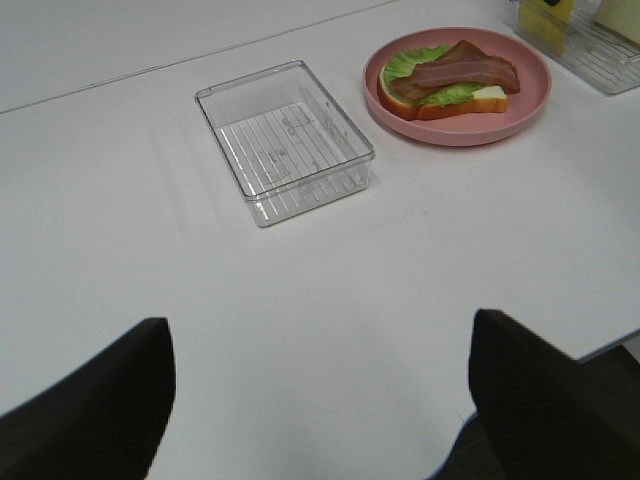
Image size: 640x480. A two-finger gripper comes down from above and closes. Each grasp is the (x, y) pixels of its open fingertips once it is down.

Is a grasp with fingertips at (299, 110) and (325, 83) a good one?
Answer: Yes

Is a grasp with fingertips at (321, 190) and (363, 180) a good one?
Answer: No

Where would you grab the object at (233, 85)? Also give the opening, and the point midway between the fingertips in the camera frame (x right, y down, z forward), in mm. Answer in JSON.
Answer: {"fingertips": [[313, 130], [354, 116]], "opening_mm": 50, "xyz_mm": [18, -105, 544]}

